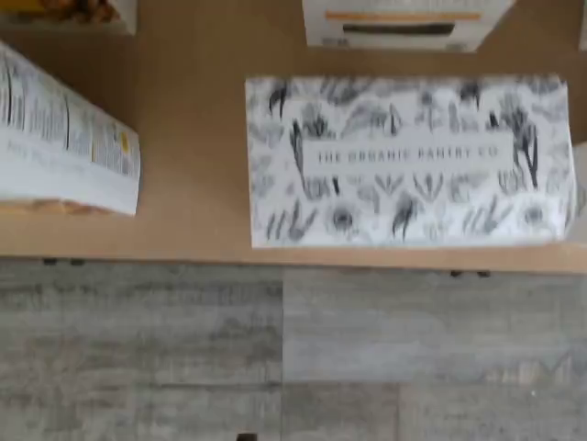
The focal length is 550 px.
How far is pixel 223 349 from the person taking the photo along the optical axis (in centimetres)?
46.5

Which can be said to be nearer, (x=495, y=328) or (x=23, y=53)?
(x=23, y=53)

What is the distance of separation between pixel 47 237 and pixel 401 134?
0.294m

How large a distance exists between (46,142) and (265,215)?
115 millimetres

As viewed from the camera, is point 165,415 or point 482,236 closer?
point 482,236

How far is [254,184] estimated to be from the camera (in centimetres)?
21.1

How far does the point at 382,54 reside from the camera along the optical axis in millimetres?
393

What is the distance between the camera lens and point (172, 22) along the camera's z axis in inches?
15.77

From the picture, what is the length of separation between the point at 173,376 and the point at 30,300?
13.7 cm

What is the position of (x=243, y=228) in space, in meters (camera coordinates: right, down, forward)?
(-0.041, -0.002, 0.394)

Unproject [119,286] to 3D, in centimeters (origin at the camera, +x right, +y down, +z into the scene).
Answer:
(-15.4, 4.7, 47.0)

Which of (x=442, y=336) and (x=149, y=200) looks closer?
(x=149, y=200)

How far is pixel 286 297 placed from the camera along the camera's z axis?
0.466 metres

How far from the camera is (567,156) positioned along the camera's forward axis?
0.201m

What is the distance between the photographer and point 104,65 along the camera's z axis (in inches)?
15.75

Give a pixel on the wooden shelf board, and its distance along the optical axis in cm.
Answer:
(193, 138), 39.6 cm

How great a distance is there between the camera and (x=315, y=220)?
0.688ft

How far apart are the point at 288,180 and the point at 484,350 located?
12.48 inches
